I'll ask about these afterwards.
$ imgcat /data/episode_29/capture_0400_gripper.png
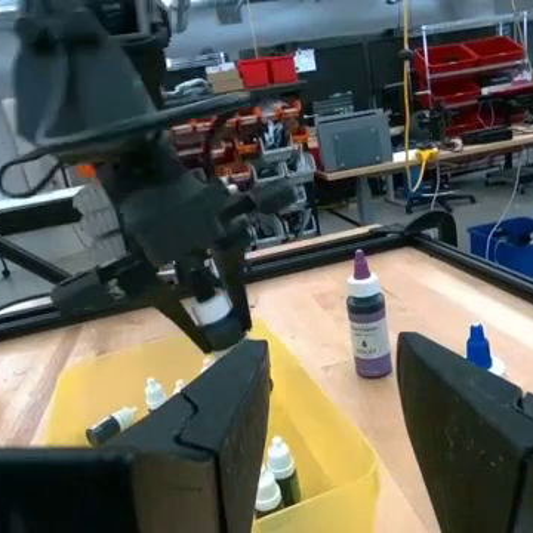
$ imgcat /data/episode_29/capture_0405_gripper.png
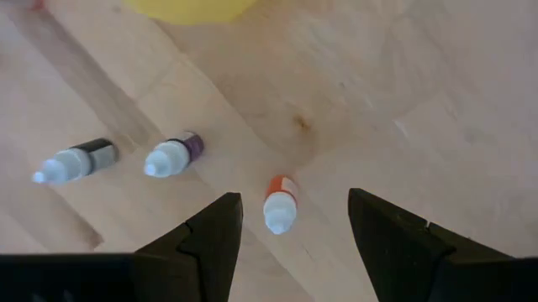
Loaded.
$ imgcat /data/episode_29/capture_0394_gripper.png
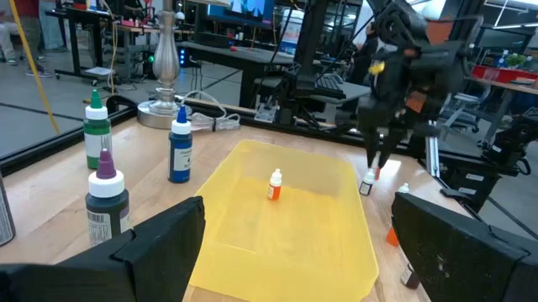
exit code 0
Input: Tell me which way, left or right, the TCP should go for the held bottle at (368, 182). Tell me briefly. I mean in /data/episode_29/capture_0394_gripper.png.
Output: The answer is right.
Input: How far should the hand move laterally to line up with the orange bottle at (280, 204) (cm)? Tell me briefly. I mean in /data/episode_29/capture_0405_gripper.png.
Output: I'd say 0.6 cm to the left.
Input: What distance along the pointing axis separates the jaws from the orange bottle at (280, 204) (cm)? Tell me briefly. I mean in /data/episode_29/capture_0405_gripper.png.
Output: Approximately 1.8 cm.
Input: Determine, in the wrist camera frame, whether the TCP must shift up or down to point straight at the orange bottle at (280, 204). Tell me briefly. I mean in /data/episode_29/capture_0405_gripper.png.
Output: It has to go down to point at the orange bottle at (280, 204).
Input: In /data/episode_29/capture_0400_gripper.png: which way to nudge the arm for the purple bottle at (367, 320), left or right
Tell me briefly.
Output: Pretty sure it's right.
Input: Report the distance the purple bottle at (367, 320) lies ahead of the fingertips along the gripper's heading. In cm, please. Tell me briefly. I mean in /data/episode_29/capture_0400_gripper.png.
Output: Approximately 28.9 cm.
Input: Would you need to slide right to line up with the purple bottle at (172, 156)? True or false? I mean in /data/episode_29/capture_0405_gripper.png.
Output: false
